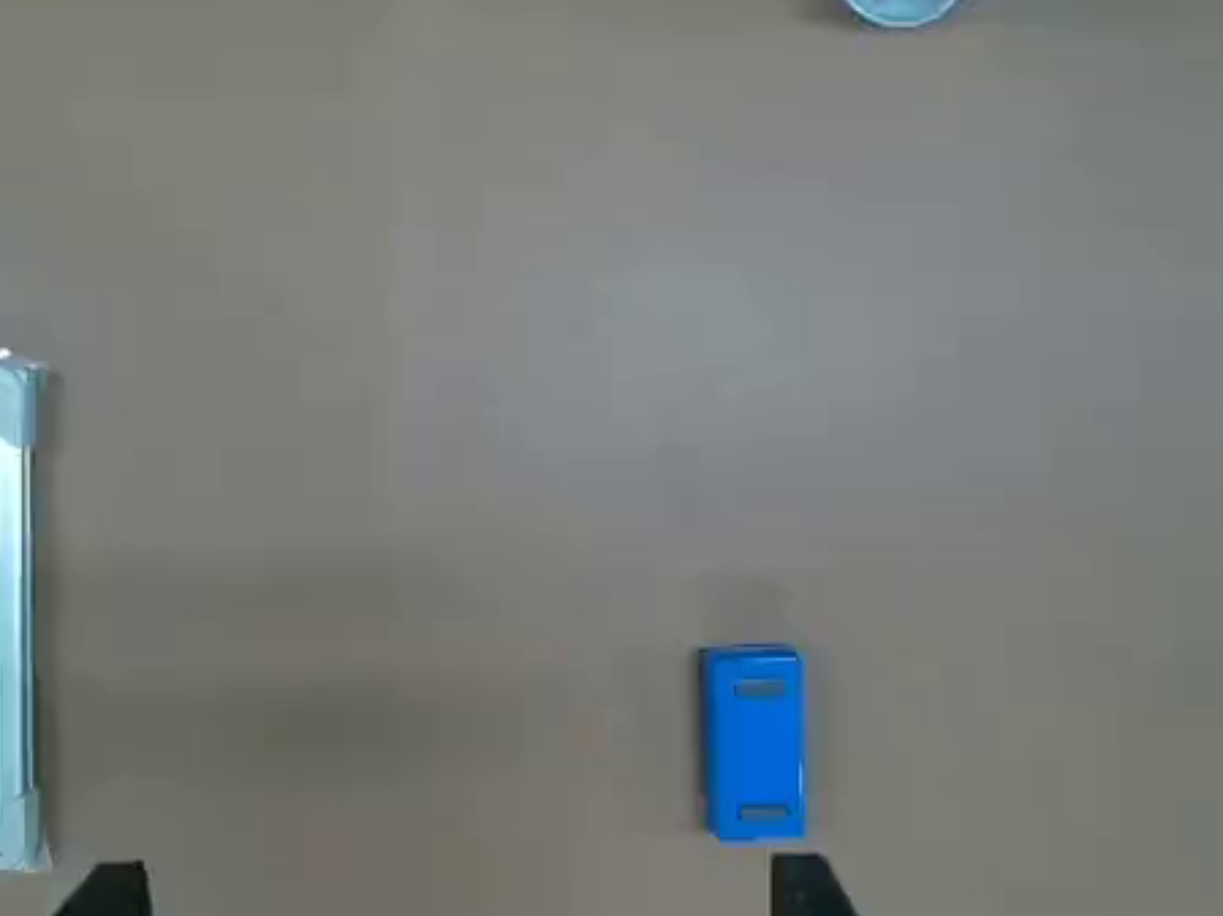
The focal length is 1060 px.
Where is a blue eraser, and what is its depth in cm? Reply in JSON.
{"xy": [751, 686], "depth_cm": 59.6}
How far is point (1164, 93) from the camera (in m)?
0.612
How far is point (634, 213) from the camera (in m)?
0.612
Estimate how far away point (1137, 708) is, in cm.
63.1
